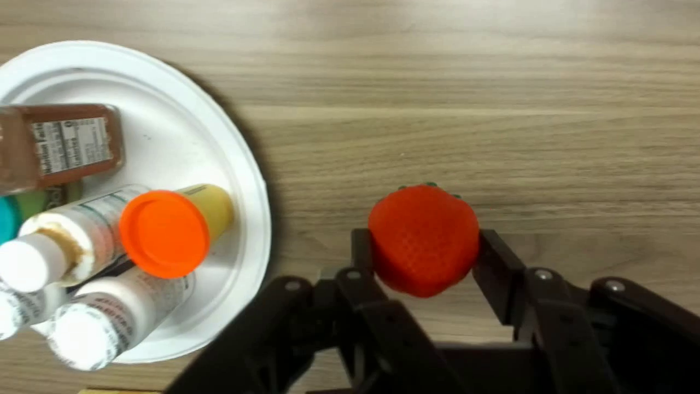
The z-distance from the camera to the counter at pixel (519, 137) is 24.7 cm.
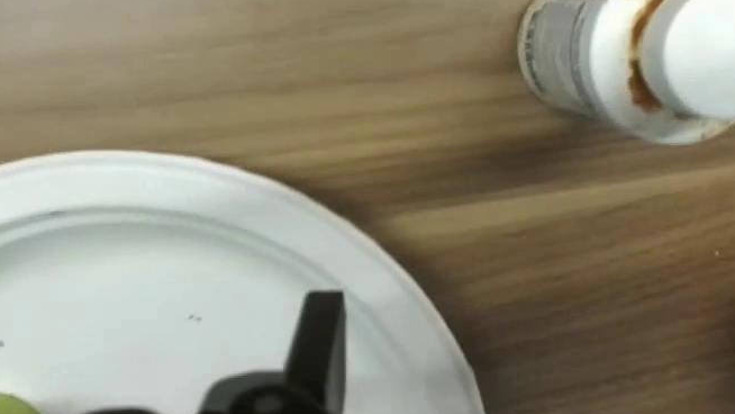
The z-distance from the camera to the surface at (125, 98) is 24.8 cm.
